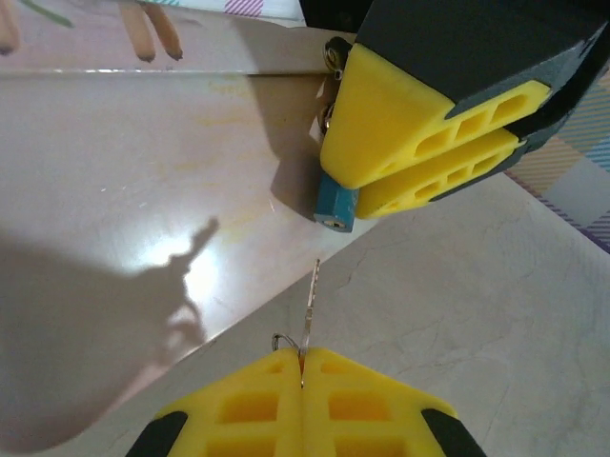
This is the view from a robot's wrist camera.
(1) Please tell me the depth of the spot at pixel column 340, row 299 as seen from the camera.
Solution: 11.2 in
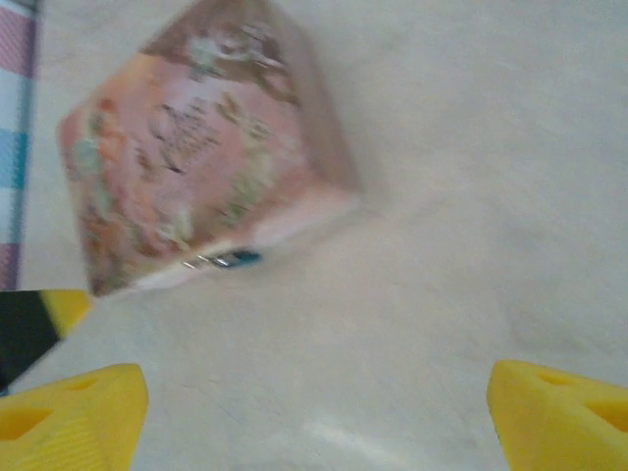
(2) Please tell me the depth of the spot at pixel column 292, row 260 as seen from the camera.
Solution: 13.5 in
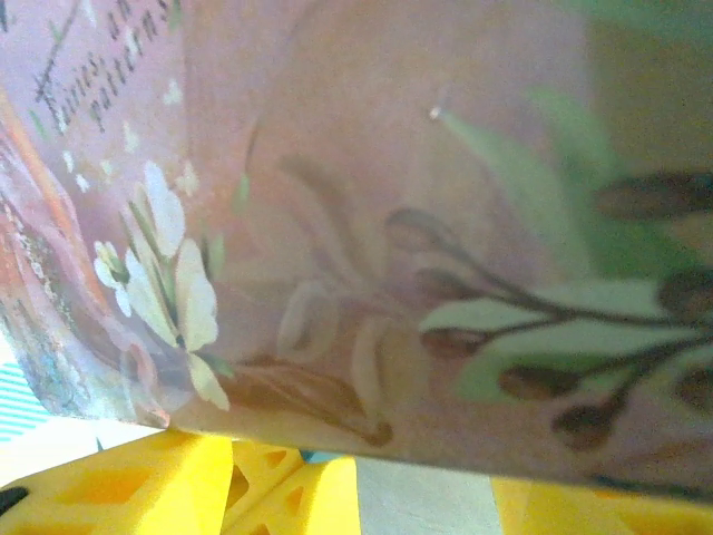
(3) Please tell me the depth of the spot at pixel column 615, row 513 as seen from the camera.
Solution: 2.2 in
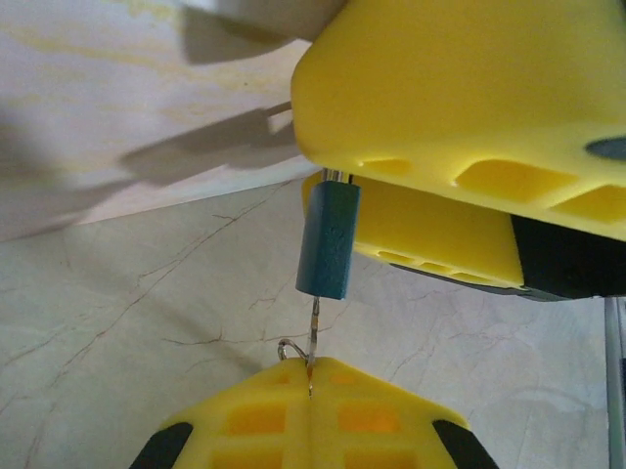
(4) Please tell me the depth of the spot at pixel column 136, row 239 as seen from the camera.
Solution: 3.9 in
